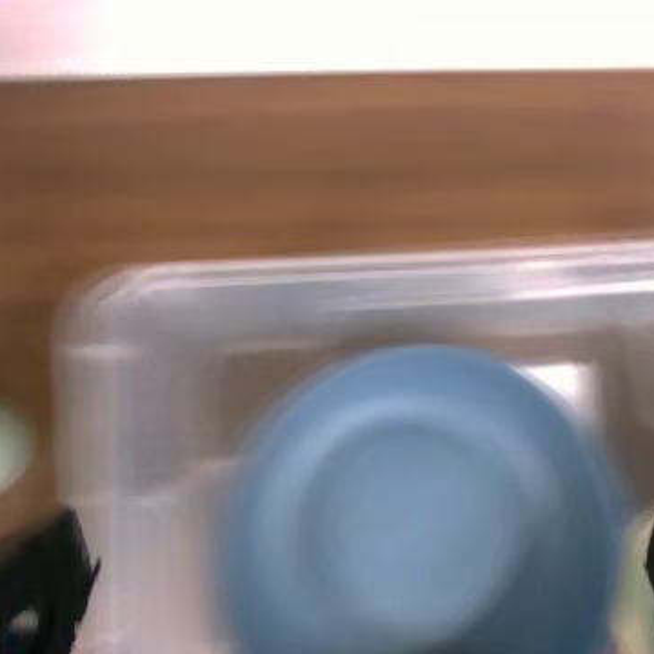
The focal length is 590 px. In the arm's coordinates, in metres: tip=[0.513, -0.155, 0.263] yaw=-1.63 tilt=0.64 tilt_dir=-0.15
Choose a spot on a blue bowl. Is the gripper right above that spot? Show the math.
Blue bowl: at (424, 516)
Where the gripper would land: (344, 466)
Error right in the image: about 0.046 m
Error up in the image: about -0.027 m
Image right, in the arm's axes = (cos(yaw), sin(yaw)) = (cos(-1.63), sin(-1.63)) = (-0.059, -0.998)
Image up, in the arm's axes = (-sin(yaw), cos(yaw)) = (0.998, -0.059)
Move = error right * image right + error up * image up = 0.046 * (-0.059, -0.998) + (-0.027) * (0.998, -0.059) = (-0.030, -0.044) m
New position = tip + move = (0.513, -0.155) + (-0.030, -0.044) = (0.483, -0.199) m
Distance to move = sqrt((-0.030)^2 + (-0.044)^2) = 0.053 m
Lined up (within 0.02 m)? 0.053 >= 0.02, so no
